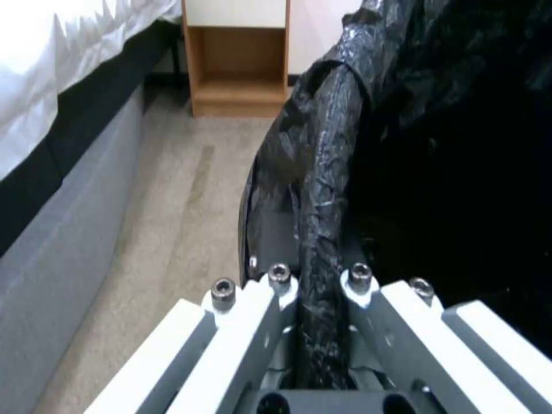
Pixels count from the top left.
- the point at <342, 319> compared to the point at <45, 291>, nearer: The point at <342, 319>
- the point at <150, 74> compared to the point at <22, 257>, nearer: The point at <22, 257>
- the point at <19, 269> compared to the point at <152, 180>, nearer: The point at <19, 269>
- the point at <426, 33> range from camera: 148 millimeters
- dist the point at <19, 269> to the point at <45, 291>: 55 millimeters
